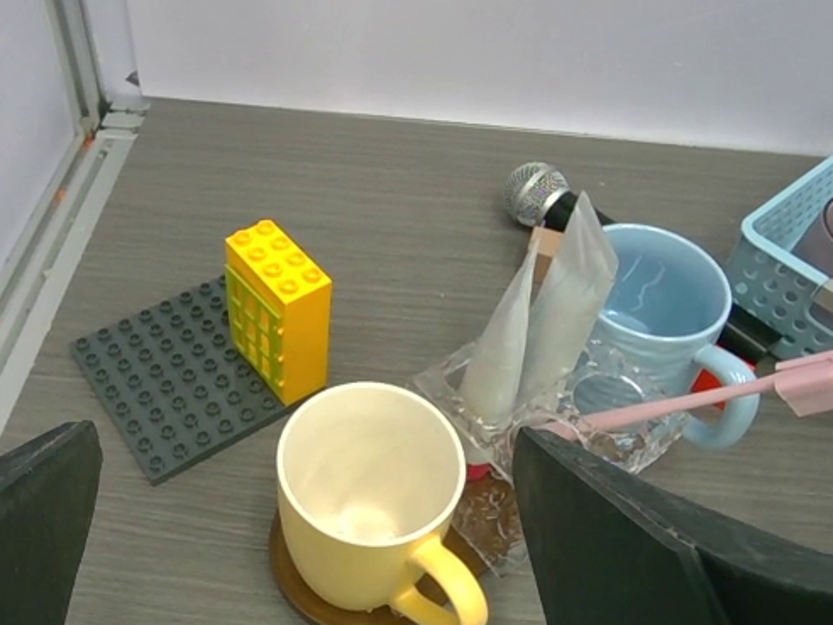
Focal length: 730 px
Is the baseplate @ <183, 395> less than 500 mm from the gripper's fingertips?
Yes.
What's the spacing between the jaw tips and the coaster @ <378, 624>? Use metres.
0.252 m.
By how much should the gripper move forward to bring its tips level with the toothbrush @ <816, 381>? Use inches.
3.7 in.
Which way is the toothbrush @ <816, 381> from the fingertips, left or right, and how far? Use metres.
Right by 0.202 m.
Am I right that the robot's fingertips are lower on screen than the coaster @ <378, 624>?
No.
